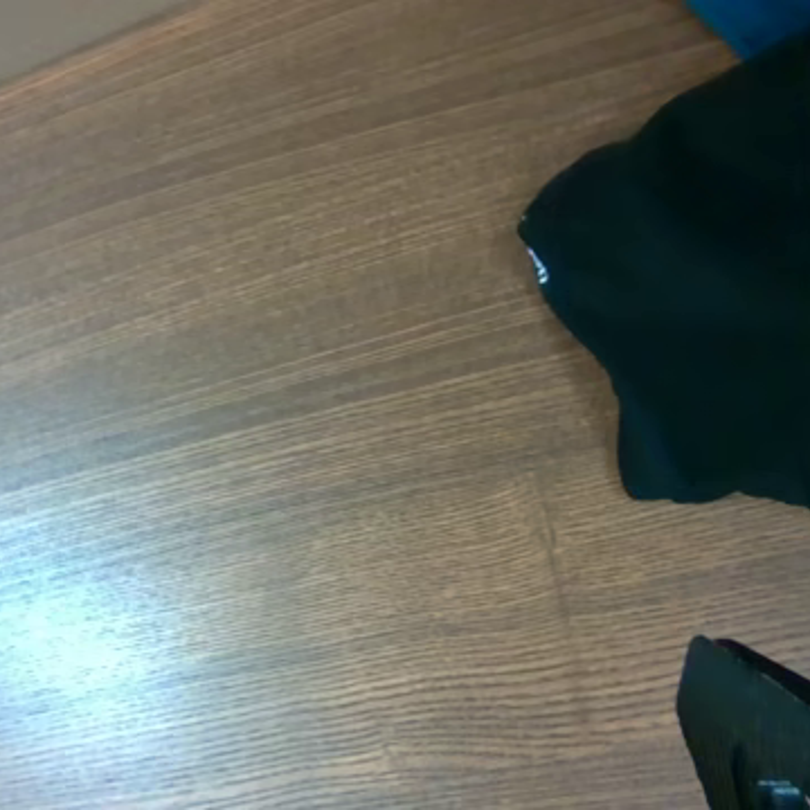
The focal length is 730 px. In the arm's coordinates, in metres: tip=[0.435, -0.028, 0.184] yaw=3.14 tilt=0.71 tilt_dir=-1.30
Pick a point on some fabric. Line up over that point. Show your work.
Fabric: at (799, 250)
Spot straight below the gripper: (463, 620)
Gap right in the image ≈ 0.126 m
Gap up in the image ≈ 0.128 m
Image right, in the arm's axes = (cos(yaw), sin(yaw)) = (cos(3.14), sin(3.14)) = (-1.000, 0.002)
Image up, in the arm's axes = (-sin(yaw), cos(yaw)) = (-0.002, -1.000)
Move = gap right · image right + gap up · image up = 0.126 · (-1.000, 0.002) + 0.128 · (-0.002, -1.000) = (-0.126, -0.128) m
Target = tip + move = (0.435, -0.028) + (-0.126, -0.128) = (0.309, -0.156) m
Distance to move = √((-0.126)² + (-0.128)²) = 0.180 m
Lined up already (within 0.02 m)? 0.180 ≥ 0.02, so no
